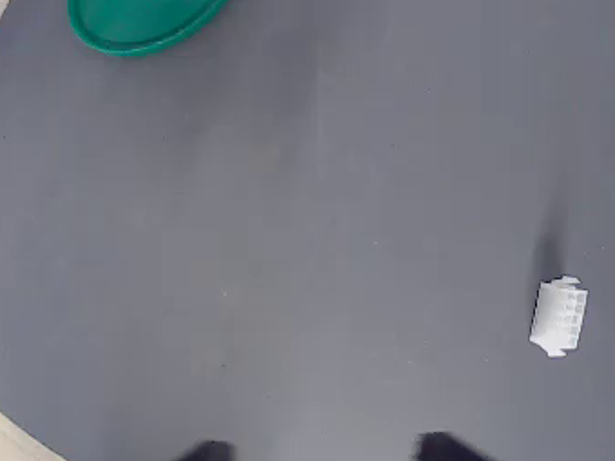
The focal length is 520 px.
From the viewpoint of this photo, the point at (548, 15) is 18.8 cm away.
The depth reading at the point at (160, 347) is 18.6 cm.
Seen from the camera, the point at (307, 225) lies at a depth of 18.6 cm.
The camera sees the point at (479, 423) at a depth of 18.3 cm.
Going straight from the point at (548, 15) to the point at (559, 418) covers 18.2 cm.
